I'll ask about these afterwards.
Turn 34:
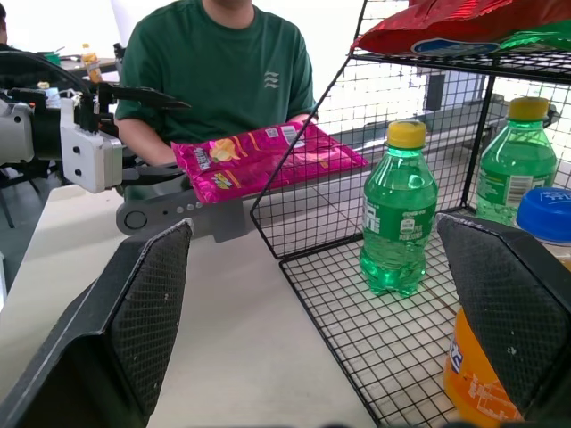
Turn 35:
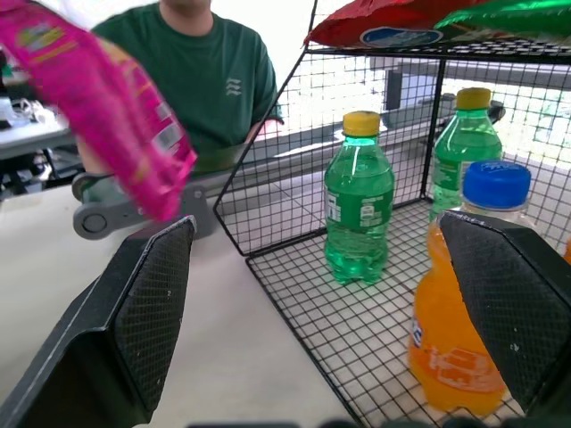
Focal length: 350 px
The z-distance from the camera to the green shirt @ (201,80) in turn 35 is 82.6 cm.
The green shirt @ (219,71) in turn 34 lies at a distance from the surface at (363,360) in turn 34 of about 73.3 cm.
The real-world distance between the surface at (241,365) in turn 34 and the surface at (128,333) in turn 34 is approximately 24.0 cm.
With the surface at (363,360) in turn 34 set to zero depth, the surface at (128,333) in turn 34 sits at -21.3 cm.
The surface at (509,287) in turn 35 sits 7.2 cm from the camera.
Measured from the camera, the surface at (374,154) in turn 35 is 29.8 cm away.
